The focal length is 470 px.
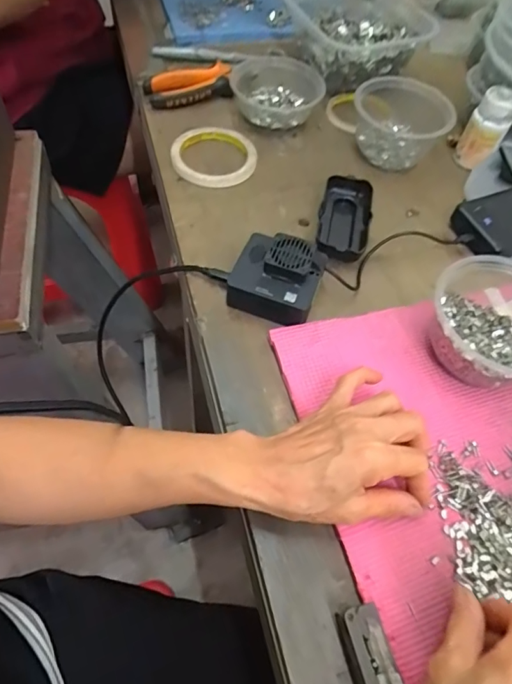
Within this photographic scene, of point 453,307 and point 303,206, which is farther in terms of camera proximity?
point 303,206

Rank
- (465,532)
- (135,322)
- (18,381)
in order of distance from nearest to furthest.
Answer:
(465,532) < (18,381) < (135,322)

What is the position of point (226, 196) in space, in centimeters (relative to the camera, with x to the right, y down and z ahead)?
(-3.3, -16.0, 51.5)

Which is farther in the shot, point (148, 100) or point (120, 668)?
point (148, 100)

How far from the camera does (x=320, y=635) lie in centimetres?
31.0

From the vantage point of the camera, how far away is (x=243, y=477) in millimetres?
305

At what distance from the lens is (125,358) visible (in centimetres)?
115.9

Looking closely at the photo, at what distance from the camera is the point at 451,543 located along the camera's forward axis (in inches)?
13.18

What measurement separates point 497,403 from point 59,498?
351 millimetres

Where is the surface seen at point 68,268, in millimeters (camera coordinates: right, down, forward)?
(-300, -117, 752)

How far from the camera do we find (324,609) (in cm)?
31.9

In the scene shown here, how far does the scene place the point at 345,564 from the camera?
0.332 metres

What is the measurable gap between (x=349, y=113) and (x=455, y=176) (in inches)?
6.24

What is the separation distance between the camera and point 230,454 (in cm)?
31.5

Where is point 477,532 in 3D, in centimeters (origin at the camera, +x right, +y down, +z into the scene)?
(15.9, 13.7, 33.7)

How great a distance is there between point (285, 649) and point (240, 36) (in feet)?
2.455

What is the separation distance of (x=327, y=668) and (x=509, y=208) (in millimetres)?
462

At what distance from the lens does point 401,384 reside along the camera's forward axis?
39.9 cm

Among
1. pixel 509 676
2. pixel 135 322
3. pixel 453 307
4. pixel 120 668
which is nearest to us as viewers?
pixel 509 676

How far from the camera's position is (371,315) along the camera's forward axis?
0.435 m

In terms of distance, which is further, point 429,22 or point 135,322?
point 135,322

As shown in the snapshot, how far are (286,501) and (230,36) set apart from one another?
26.05 inches

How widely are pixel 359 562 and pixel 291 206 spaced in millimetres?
360
